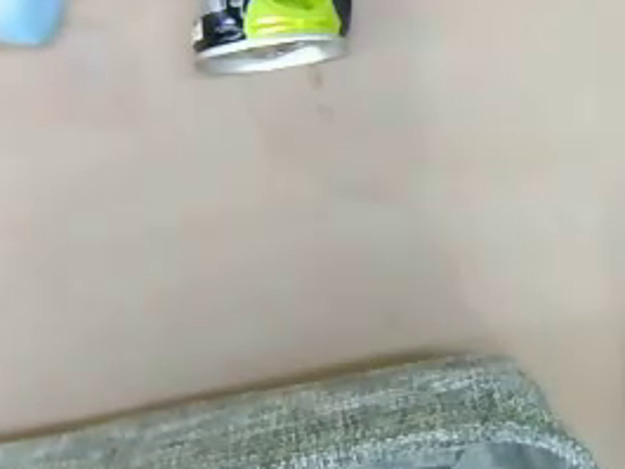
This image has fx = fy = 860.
Prompt: how far is pixel (512, 291) from pixel (557, 352) in real life
A. 3 inches
B. 6 inches
C. 1 inch
Response: C

Prompt: Judging from the image, how far is pixel (454, 31) from pixel (498, 149)?
A. 3 inches
B. 9 inches
C. 2 inches
D. 5 inches
Response: C

Prompt: How far from pixel (27, 22) is pixel (286, 74)?
Response: 4 inches

Prompt: How far is pixel (286, 74) from where the picture was taken?
A. 27 inches
B. 3 inches
C. 12 inches
D. 6 inches
Response: C

Prompt: What is the depth value of pixel (27, 22)?
A. 25 inches
B. 52 inches
C. 12 inches
Response: C

Prompt: In this picture, how far from the camera is pixel (557, 352)?
A. 12 inches
B. 6 inches
Response: A

